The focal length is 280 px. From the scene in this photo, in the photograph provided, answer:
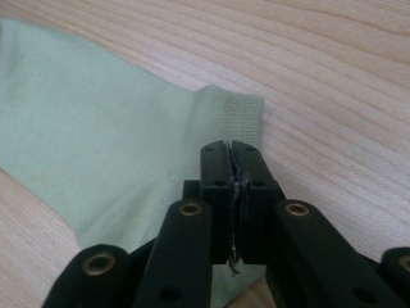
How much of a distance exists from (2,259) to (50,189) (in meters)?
0.034

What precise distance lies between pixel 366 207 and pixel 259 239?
2.19 inches

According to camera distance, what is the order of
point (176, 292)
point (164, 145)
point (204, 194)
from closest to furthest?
point (176, 292) → point (204, 194) → point (164, 145)

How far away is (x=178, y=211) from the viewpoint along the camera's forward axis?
70 millimetres

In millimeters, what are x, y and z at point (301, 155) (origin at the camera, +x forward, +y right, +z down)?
(117, 40, 1)

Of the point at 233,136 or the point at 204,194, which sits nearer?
the point at 204,194

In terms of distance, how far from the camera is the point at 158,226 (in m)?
0.093

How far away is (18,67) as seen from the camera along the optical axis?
14.4cm

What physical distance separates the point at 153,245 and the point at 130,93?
9.0cm

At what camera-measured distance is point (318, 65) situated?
0.131m

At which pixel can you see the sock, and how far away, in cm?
[74, 129], 13.0 cm

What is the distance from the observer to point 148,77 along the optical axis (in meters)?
0.137

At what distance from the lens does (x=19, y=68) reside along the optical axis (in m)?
0.143

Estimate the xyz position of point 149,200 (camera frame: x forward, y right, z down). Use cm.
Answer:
(10.3, -2.1, 1.7)

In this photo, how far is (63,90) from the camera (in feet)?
0.458

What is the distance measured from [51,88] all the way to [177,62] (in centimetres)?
6.6

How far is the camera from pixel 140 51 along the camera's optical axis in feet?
0.472

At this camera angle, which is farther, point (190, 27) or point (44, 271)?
point (190, 27)
